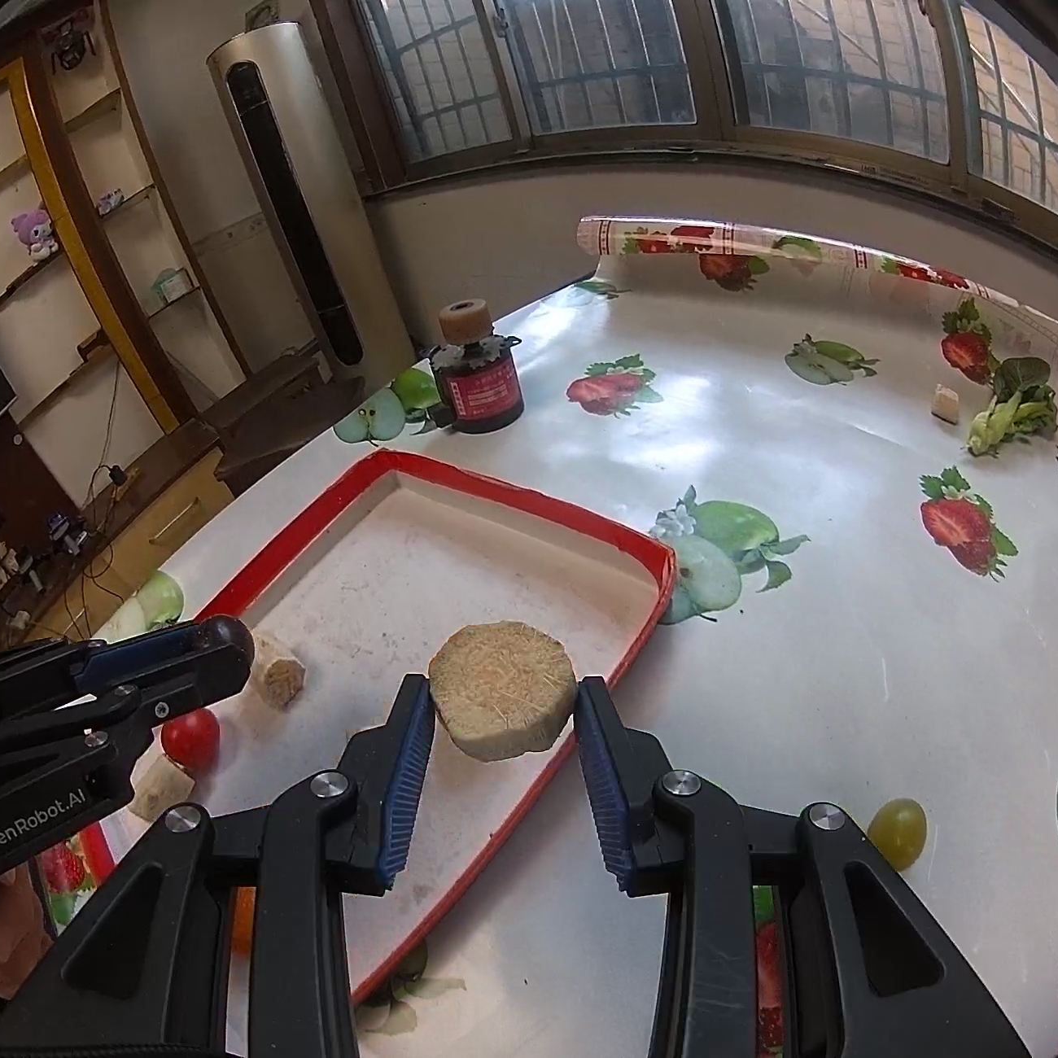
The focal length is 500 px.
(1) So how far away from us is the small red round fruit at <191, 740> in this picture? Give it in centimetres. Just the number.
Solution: 20.3
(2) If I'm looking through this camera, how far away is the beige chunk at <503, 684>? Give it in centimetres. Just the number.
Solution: 11.1
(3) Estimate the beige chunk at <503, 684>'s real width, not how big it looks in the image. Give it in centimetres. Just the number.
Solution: 3.3
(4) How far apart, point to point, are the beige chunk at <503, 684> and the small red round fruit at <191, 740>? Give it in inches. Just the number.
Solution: 7.5
